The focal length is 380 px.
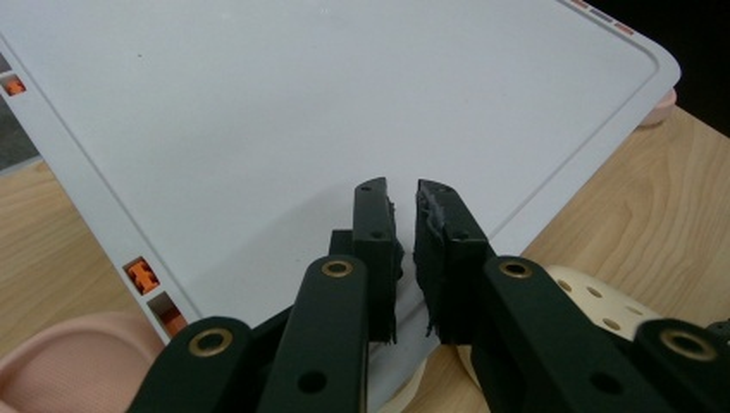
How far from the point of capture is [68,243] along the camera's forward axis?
266 millimetres

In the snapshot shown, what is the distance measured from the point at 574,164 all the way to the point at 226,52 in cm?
13.6

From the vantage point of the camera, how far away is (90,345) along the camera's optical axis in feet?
0.683

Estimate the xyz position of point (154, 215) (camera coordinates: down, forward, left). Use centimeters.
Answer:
(0.3, 10.3, 5.8)

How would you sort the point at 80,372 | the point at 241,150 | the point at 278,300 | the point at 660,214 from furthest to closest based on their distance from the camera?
the point at 660,214, the point at 80,372, the point at 241,150, the point at 278,300

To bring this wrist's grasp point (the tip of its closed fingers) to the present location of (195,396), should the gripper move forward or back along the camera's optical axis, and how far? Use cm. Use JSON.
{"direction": "back", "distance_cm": 6.5}

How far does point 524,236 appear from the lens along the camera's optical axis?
0.377 feet

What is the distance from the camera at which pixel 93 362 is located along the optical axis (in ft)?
0.736

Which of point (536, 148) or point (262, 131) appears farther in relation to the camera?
point (536, 148)

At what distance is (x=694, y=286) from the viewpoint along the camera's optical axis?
1.046 feet

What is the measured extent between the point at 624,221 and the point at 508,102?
275 millimetres

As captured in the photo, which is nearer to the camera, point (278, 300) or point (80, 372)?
point (278, 300)

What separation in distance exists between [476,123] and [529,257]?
0.209m

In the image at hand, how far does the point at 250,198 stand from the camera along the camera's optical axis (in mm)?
111

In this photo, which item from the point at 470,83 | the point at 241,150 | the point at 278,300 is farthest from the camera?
the point at 470,83

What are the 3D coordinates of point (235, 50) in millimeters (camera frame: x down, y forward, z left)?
(-60, 143, 50)

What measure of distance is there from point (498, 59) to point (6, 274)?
1.085ft

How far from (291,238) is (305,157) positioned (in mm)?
27

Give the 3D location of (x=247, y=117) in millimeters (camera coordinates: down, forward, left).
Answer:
(-28, 119, 38)

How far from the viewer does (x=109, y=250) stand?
94 mm

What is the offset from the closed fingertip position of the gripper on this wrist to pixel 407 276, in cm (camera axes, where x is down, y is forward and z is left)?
(1.5, -2.0, 0.0)

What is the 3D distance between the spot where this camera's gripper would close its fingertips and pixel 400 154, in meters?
0.020

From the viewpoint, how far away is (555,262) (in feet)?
1.026

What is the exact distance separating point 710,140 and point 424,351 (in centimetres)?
52.8

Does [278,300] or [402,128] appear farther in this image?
[402,128]

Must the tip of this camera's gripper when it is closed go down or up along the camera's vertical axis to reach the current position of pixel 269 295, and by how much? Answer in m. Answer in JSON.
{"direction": "down", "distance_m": 0.019}

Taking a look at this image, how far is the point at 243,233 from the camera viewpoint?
4.13 inches
